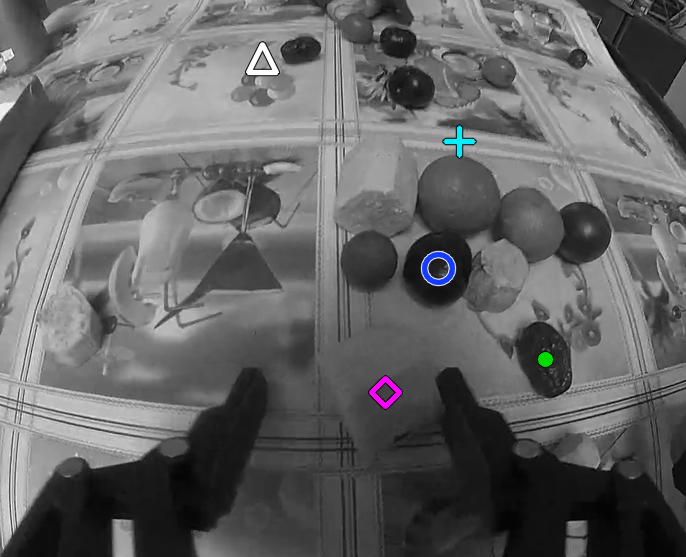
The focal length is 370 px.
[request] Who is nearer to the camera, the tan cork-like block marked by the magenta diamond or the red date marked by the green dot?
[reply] The tan cork-like block is closer to the camera.
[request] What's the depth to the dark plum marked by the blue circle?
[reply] Somewhere near 5.1 inches.
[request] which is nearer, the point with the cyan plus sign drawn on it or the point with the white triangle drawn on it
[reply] The point with the cyan plus sign drawn on it is nearer.
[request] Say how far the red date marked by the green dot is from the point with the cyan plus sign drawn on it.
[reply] About 5.1 inches apart.
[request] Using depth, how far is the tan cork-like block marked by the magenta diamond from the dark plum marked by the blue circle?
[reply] It comes to 2.1 inches.
